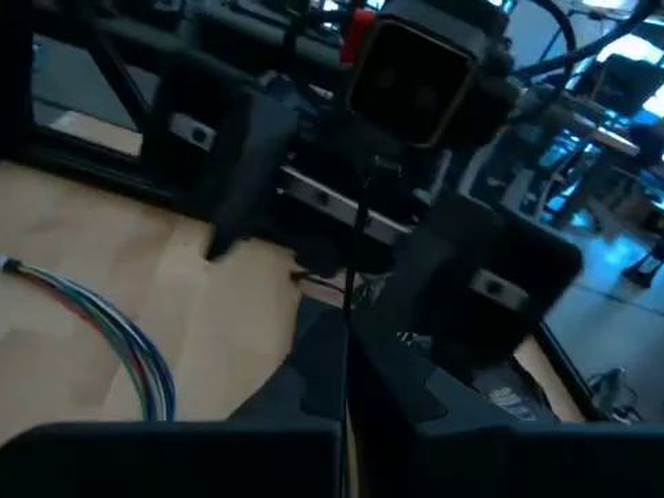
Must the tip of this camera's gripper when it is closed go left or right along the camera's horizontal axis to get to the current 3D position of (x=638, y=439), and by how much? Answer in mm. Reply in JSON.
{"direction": "right", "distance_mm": 21}

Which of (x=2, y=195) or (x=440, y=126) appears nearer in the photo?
(x=440, y=126)

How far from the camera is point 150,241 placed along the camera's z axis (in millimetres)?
468

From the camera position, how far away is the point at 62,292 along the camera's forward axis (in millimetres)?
361

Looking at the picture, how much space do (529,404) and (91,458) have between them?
0.48 metres

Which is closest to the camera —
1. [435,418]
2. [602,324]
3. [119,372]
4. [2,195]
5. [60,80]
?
[435,418]

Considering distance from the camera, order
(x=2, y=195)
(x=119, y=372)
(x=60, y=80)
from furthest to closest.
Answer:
(x=60, y=80) > (x=2, y=195) > (x=119, y=372)

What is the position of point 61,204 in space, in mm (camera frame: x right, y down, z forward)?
(-289, -48, 453)

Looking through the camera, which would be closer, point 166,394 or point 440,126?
point 440,126

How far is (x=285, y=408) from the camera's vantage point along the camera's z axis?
59 mm

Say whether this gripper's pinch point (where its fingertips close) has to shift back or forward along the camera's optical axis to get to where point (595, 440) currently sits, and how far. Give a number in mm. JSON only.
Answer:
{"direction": "back", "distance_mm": 74}

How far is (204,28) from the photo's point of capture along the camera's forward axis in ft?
2.71

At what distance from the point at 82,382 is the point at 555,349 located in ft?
1.88

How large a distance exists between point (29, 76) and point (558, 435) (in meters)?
0.56

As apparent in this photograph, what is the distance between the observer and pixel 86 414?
29.5 centimetres

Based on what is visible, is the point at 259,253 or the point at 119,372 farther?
the point at 259,253

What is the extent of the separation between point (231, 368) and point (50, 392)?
140 millimetres

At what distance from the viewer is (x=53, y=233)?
16.29 inches

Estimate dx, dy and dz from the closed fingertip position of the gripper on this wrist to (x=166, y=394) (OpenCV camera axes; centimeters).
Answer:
(-13.0, 9.3, 22.2)

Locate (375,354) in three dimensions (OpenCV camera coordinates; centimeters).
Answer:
(0.7, 1.8, 7.8)

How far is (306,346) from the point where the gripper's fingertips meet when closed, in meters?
0.03

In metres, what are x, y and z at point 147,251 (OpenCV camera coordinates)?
(-0.194, 0.002, 0.454)

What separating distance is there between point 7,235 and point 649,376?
2.96m

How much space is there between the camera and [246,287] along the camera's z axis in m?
0.48

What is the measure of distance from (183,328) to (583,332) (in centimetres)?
272.5

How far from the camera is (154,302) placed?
404 millimetres

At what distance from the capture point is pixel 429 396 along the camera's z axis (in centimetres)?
6.4
